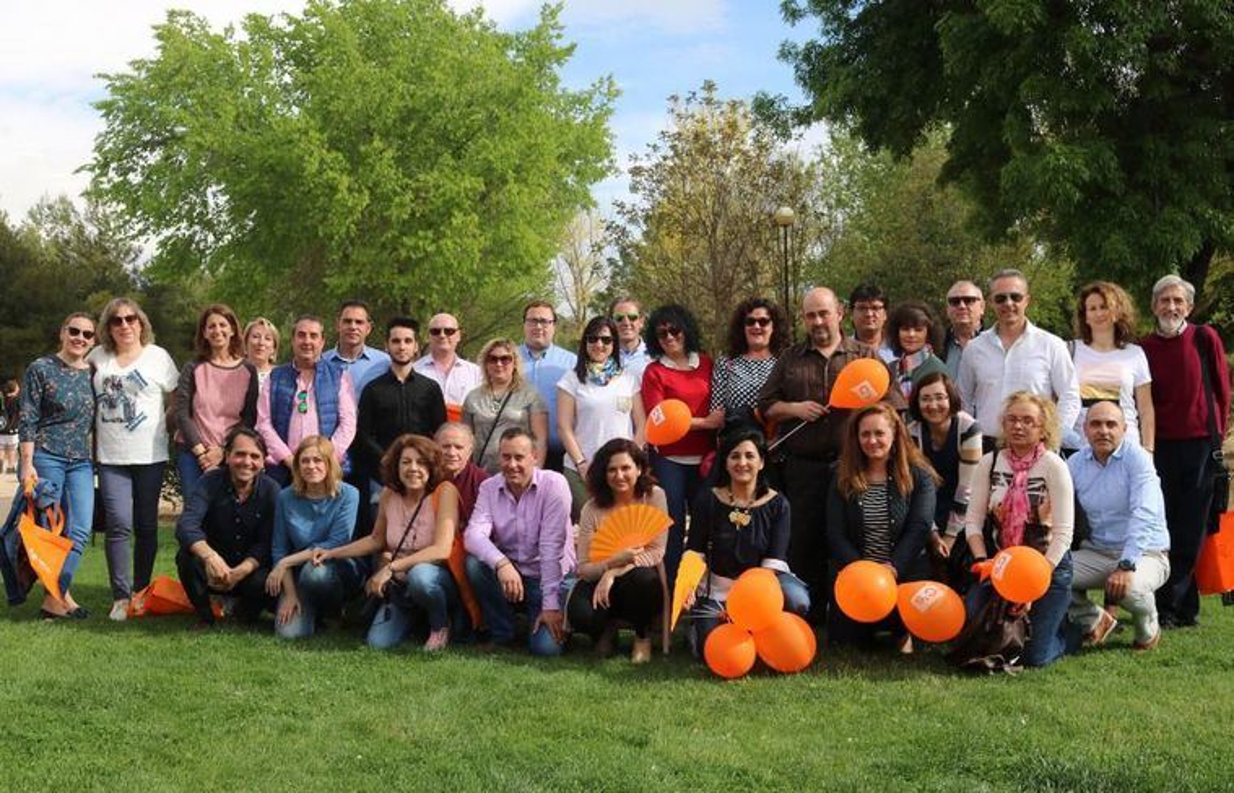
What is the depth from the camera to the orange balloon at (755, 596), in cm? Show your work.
Edge pixels: (754, 568), (754, 632)
True size across the line of sight ~ 31.1 cm
Size in the image = 632 - 568 = 64 px
Focal length ~ 1150 px
Distance from the camera = focal length * true size / size in the image = 1150 * 31.1 / 64 = 558.8 cm
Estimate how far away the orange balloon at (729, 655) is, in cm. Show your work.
Edge pixels: (729, 623), (729, 680)
True size across the line of sight ~ 27.5 cm
Size in the image = 680 - 623 = 57 px
Distance from the camera = focal length * true size / size in the image = 1150 * 27.5 / 57 = 554.8 cm
